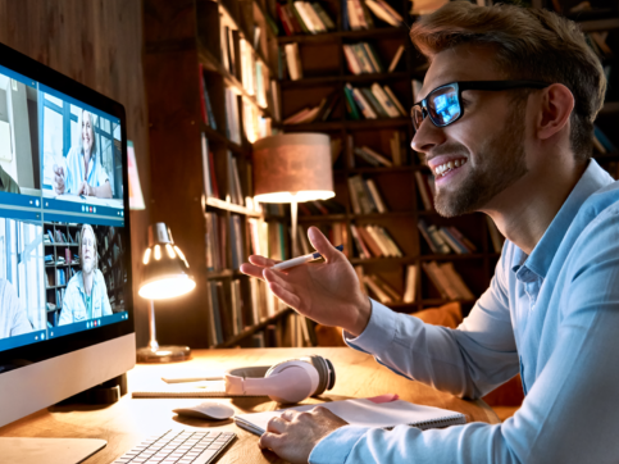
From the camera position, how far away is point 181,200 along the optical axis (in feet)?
7.69

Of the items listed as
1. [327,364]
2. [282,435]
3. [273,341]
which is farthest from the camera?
[273,341]

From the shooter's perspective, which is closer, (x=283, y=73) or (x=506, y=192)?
(x=506, y=192)

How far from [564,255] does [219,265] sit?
1927 millimetres

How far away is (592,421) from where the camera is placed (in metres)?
0.61

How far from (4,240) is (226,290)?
207 centimetres

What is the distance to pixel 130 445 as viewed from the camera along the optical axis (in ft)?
2.88

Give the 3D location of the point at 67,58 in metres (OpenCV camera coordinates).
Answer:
(-0.71, -0.51, 1.73)

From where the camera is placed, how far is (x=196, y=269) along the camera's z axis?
239 cm

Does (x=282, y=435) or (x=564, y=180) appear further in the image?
(x=564, y=180)

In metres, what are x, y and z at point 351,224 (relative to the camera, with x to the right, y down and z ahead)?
(0.30, -0.05, 4.34)

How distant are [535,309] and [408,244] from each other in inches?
136

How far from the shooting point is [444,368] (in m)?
1.26

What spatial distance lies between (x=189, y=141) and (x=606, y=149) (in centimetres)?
293

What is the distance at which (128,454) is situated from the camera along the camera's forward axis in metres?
0.78

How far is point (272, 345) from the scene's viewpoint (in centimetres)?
369

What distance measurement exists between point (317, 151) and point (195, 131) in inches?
37.5

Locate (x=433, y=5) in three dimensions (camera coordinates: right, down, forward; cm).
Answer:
(83, -151, 411)

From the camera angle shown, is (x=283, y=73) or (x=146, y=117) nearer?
(x=146, y=117)

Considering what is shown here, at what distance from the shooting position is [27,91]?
84cm

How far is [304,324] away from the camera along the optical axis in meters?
4.22

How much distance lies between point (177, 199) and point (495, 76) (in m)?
1.51

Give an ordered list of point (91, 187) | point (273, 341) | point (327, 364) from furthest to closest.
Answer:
1. point (273, 341)
2. point (327, 364)
3. point (91, 187)
